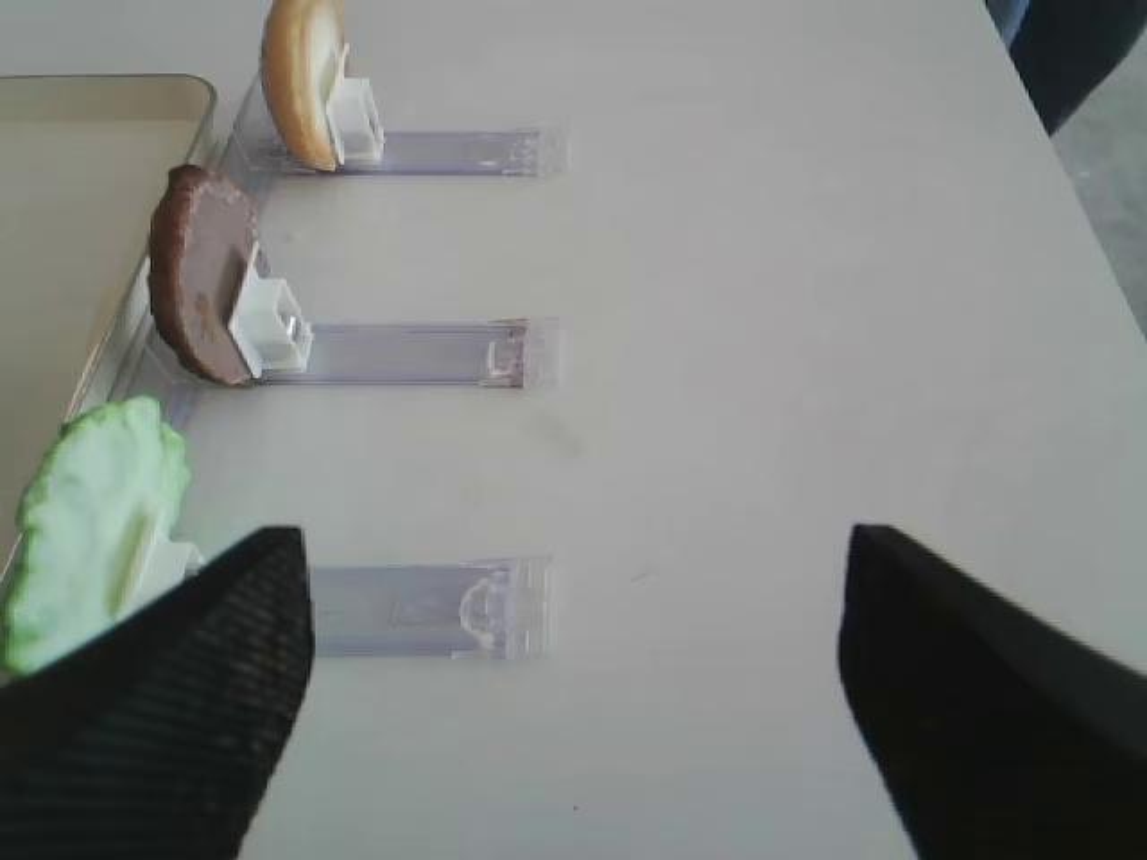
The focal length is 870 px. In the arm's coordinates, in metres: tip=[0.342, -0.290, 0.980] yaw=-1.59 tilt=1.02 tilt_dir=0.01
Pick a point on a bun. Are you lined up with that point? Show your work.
Bun: at (305, 40)
Going straight down, the gripper lands at: (594, 856)
Gap right in the picture: about -0.132 m
Gap up in the picture: about 0.335 m
Picture right, in the arm's axes = (cos(yaw), sin(yaw)) = (cos(-1.59), sin(-1.59)) = (-0.019, -1.000)
Picture up, in the arm's axes = (-sin(yaw), cos(yaw)) = (1.000, -0.019)
Move = gap right * picture right + gap up * picture up = -0.132 * (-0.019, -1.000) + 0.335 * (1.000, -0.019) = (0.338, 0.126) m
New position = tip + move = (0.342, -0.290) + (0.338, 0.126) = (0.680, -0.164) m
Length of the move = sqrt(0.338^2 + 0.126^2) = 0.361 m
Lined up (within 0.02 m)? 0.361 >= 0.02, so no
